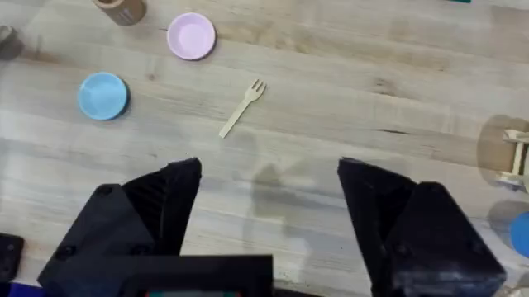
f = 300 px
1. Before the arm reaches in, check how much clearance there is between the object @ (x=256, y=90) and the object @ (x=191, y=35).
about 87mm
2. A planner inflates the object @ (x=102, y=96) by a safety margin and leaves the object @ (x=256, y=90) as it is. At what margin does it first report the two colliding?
about 159mm
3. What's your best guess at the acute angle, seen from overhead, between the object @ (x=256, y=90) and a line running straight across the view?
about 52 degrees
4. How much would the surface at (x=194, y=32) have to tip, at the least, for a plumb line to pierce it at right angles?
about 1 degree
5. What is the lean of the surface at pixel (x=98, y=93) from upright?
about 88 degrees
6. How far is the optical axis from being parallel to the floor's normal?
about 4 degrees
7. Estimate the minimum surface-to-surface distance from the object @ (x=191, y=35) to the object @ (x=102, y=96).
about 95mm
